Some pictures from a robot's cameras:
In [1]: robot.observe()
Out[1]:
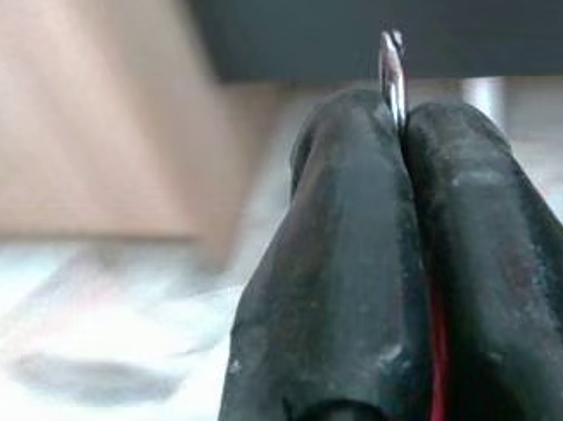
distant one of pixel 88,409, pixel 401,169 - Pixel 88,409
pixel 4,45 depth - 743 millimetres
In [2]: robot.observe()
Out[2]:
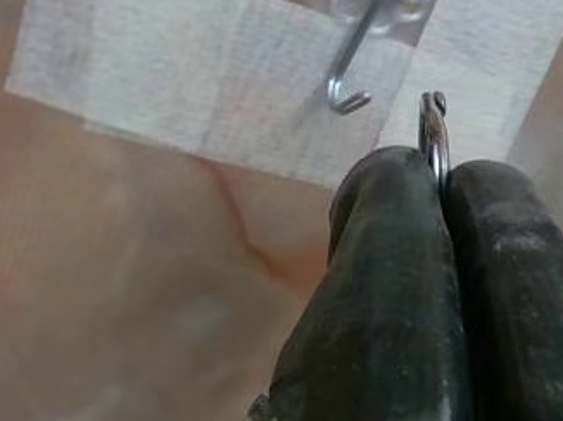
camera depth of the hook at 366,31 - 126 millimetres
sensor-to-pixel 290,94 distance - 129 millimetres
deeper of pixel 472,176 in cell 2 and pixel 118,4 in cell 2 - Pixel 118,4 in cell 2
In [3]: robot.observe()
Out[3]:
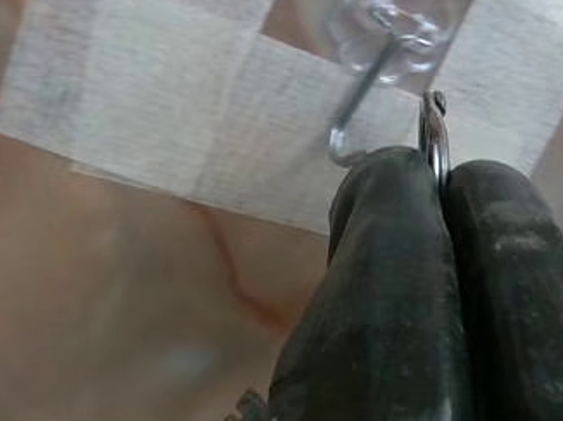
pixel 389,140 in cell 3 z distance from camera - 129 millimetres
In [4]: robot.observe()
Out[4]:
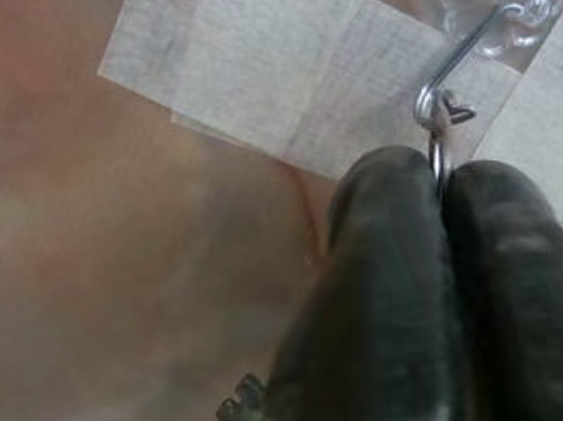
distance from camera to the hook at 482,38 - 115 millimetres
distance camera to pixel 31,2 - 100 millimetres
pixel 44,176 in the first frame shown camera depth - 913 millimetres
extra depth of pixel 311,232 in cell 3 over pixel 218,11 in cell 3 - 28 millimetres
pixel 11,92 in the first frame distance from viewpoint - 802 millimetres
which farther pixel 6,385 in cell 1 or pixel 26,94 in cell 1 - Pixel 6,385 in cell 1
